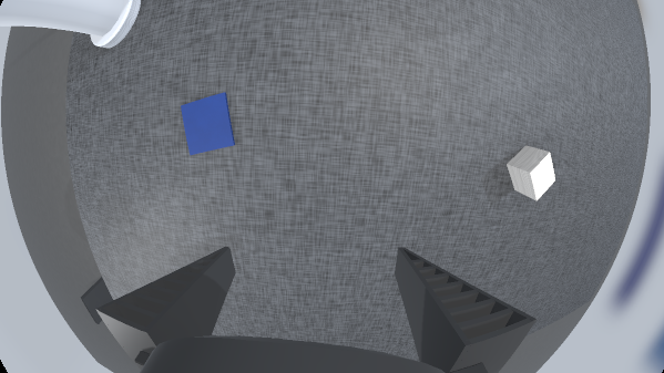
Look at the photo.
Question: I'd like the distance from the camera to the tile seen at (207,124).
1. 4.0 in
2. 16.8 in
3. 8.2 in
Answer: 3. 8.2 in

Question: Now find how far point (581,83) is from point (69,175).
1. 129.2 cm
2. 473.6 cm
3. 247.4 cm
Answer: 3. 247.4 cm

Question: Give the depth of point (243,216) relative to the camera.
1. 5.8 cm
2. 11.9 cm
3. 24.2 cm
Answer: 3. 24.2 cm

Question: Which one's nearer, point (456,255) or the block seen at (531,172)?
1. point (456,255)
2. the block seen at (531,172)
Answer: 2. the block seen at (531,172)

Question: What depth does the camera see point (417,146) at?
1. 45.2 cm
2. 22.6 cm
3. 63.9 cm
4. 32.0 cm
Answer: 2. 22.6 cm

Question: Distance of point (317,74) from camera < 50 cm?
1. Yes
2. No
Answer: 1. Yes

